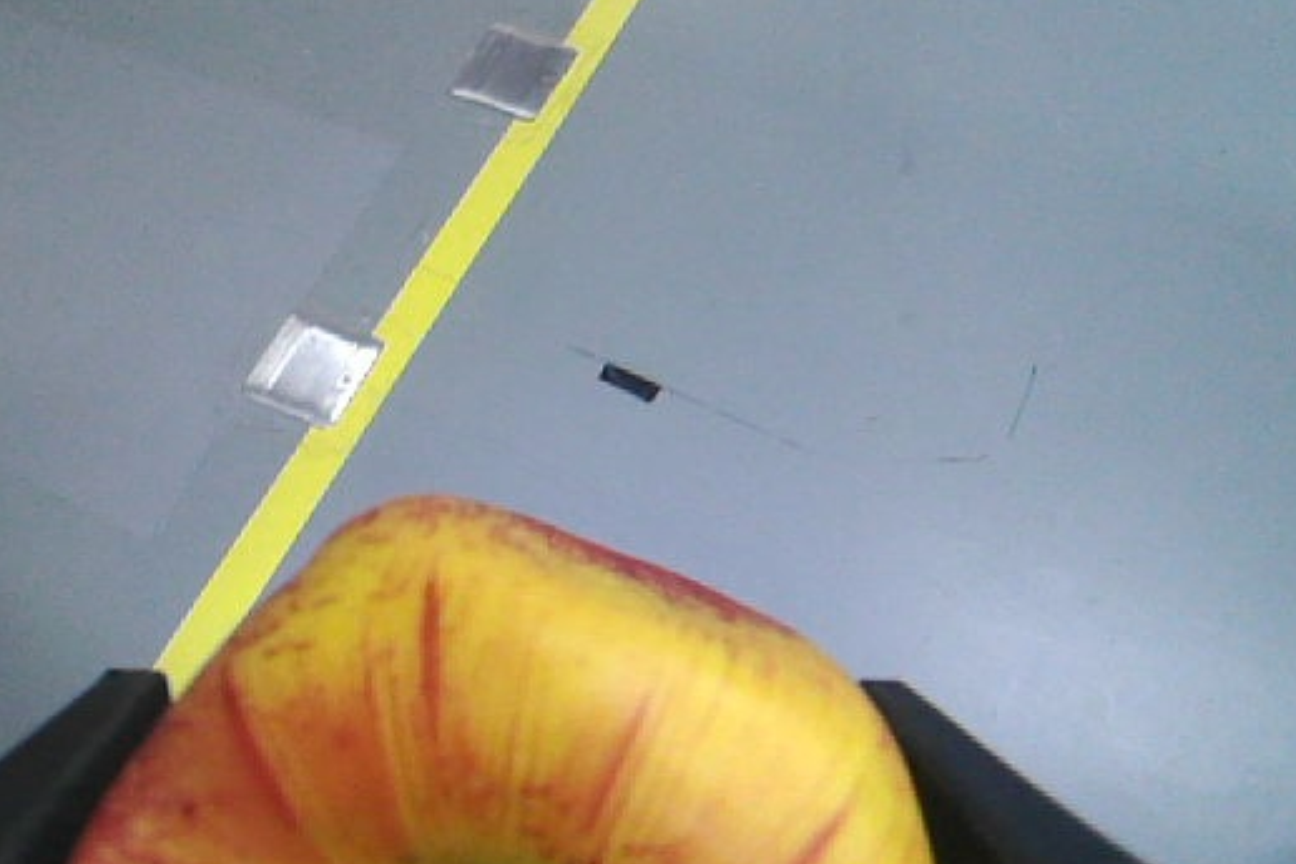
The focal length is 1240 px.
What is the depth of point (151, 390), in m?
1.31
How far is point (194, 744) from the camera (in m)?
0.10
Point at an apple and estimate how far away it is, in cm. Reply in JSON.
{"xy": [506, 815], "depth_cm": 8.8}
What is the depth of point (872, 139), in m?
1.33
